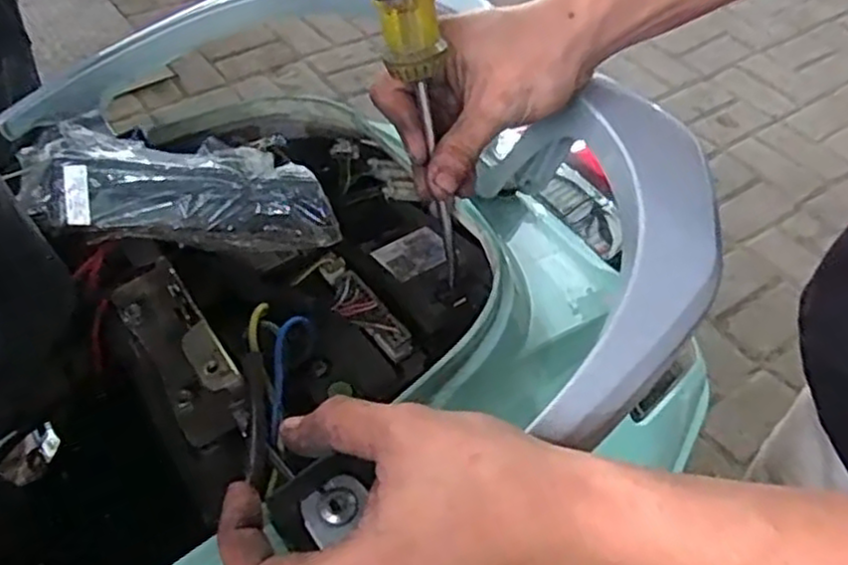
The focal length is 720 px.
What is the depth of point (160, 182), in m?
0.36
